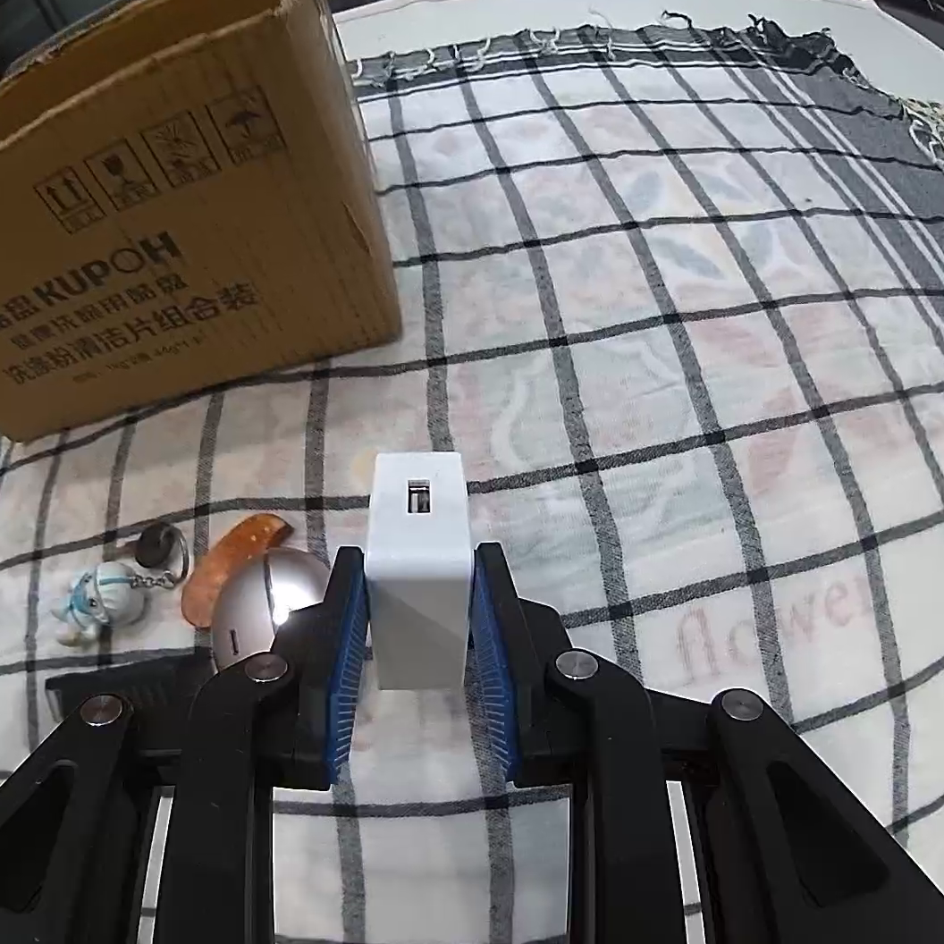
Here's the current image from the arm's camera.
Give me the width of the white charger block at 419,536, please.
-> 2.1 centimetres.
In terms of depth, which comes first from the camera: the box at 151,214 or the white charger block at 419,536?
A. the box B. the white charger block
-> B
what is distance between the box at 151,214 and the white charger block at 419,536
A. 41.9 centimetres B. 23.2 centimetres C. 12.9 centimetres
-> C
